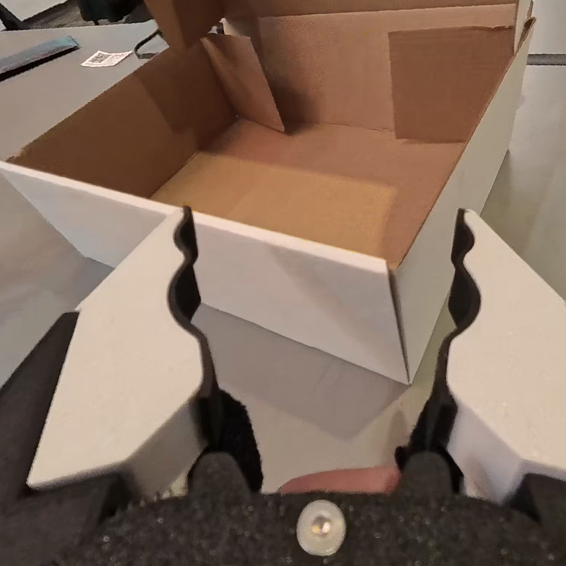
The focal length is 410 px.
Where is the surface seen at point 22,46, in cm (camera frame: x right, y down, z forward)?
(-65.1, -60.8, 107.0)

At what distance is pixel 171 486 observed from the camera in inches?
2.97

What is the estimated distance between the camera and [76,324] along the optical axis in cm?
9.1

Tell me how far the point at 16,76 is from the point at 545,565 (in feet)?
3.678

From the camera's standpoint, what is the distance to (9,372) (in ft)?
1.079

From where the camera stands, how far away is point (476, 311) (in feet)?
0.275

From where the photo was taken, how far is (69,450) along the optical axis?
6.9 cm

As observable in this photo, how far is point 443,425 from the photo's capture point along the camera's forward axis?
0.239 ft

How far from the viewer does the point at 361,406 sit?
0.746ft

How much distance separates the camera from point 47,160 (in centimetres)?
33.8

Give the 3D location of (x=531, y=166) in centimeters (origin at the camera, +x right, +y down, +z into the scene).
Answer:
(19.9, -9.3, 29.5)

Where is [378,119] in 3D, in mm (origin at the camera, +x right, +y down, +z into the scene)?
(95, -159, 372)

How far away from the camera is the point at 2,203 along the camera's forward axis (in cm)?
51.0

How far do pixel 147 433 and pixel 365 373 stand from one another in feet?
0.607
